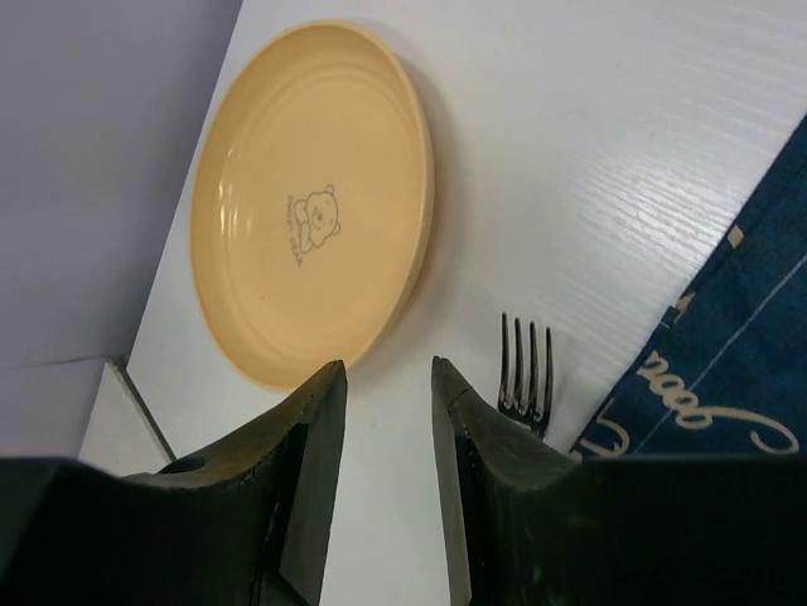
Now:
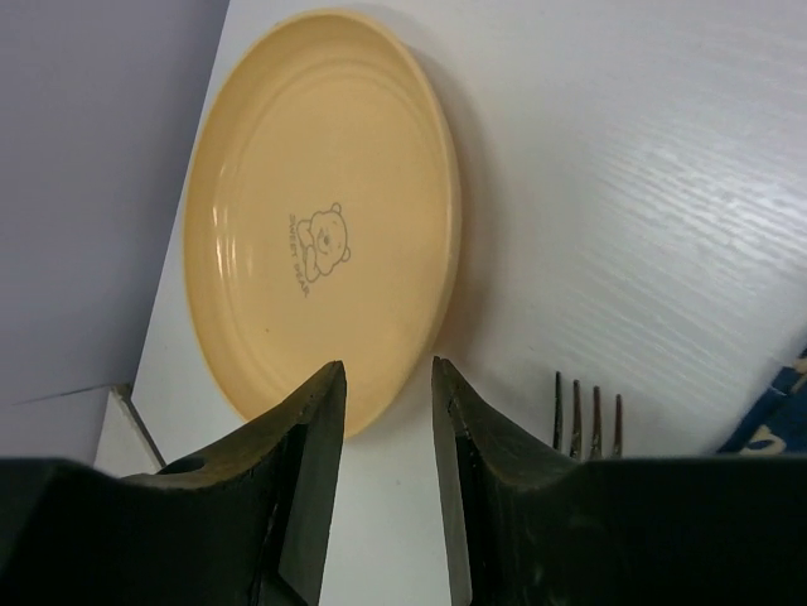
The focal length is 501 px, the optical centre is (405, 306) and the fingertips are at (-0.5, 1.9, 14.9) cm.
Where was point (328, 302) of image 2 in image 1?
[318, 271]
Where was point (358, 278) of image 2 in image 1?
[346, 249]
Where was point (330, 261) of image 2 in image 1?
[322, 235]
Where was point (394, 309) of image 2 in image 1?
[375, 273]
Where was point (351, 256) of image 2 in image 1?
[340, 231]
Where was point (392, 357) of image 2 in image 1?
[374, 312]
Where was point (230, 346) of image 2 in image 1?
[229, 311]
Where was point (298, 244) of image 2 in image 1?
[294, 220]
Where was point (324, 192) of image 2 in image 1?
[320, 176]
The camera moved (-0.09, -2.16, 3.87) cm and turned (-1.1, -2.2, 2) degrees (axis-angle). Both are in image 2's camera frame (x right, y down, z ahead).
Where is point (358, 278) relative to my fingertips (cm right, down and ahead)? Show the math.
Same point in image 1: (346, 249)
Lens distortion: small
Corrected for the turn = (346, 249) rotated by (1.1, 2.2, -2) degrees = (363, 241)
Parallax in y = 241 − 278 = -37 px
Pixels from centre = 241 − 306 = -65 px
Depth = (focal length × move down − pixels from centre × move ahead) ÷ parallax = (501 × (-2.16) − (-65) × 3.87) ÷ (-37) = (-1082.16 − (-251.55)) ÷ (-37) = -830.61 ÷ (-37) = 22.4 cm
Right of the camera = (x − centre x) × depth ÷ focal length = (358 − 405) × 22.4 ÷ 501 = -2.1 cm
Down from the camera = (y − centre y) × depth ÷ focal length = (278 − 306) × 22.4 ÷ 501 = -1.3 cm
Offset = (right, down, depth) − fingertips = (-2.1, -1.3, 22.4) − (-0.5, 1.9, 14.9) = (-1.6, -3.2, 7.5) cm
Between the fingers? no
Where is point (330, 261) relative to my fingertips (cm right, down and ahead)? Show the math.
Same point in image 1: (322, 235)
Lens distortion: small
Corrected for the turn = (322, 235) rotated by (1.1, 2.2, -2) degrees = (339, 228)
Parallax in y = 228 − 261 = -33 px
Pixels from centre = 228 − 306 = -78 px
Depth = (focal length × move down − pixels from centre × move ahead) ÷ parallax = (501 × (-2.16) − (-78) × 3.87) ÷ (-33) = (-1082.16 − (-301.86)) ÷ (-33) = -780.3 ÷ (-33) = 23.6 cm
Right of the camera = (x − centre x) × depth ÷ focal length = (330 − 405) × 23.6 ÷ 501 = -3.5 cm
Down from the camera = (y − centre y) × depth ÷ focal length = (261 − 306) × 23.6 ÷ 501 = -2.1 cm
Offset = (right, down, depth) − fingertips = (-3.5, -2.1, 23.6) − (-0.5, 1.9, 14.9) = (-3.0, -4.0, 8.7) cm
Between the fingers? no
